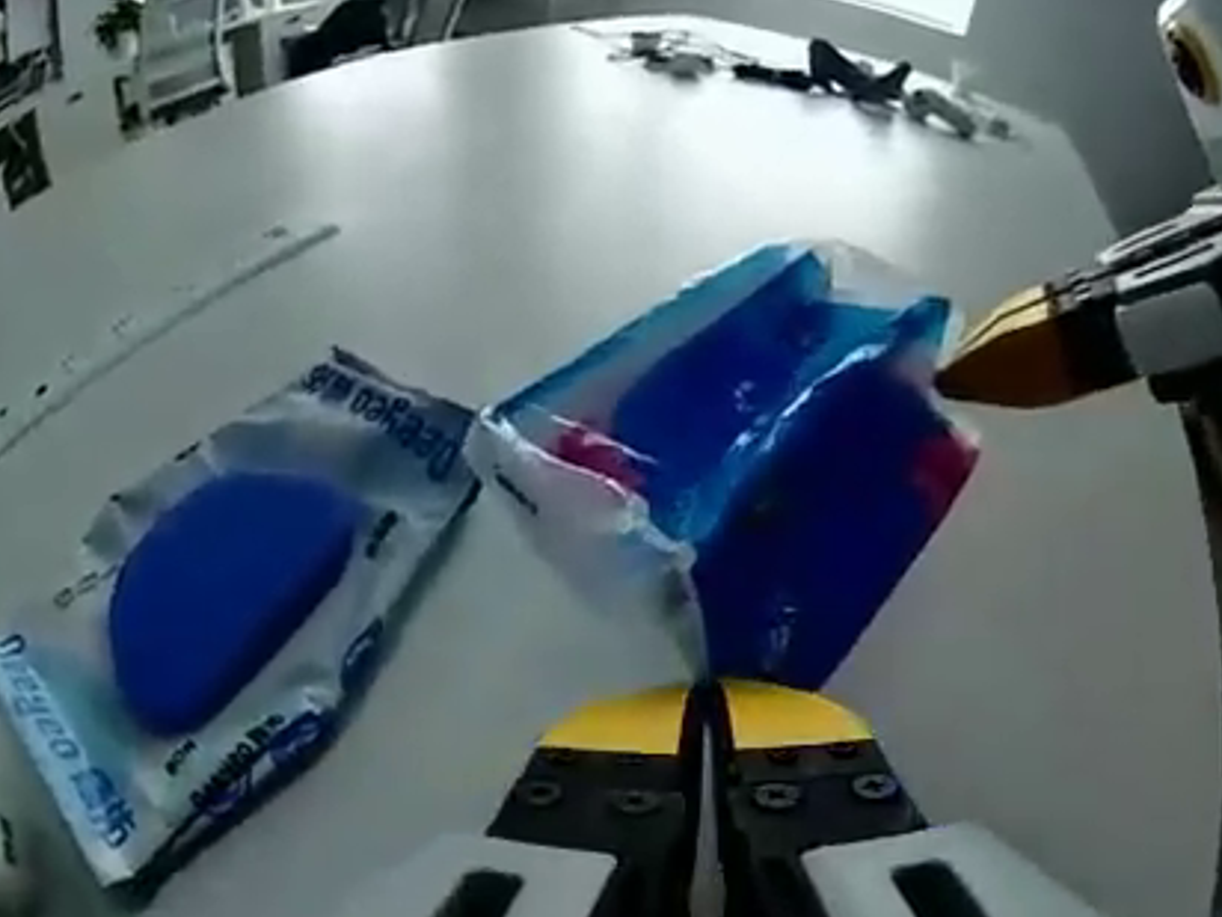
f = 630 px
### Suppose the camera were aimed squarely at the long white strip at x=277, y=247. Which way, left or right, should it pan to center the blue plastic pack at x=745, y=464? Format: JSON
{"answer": "right"}

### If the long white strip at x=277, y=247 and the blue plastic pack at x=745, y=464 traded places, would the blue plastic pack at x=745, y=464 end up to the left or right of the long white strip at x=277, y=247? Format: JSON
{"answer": "left"}

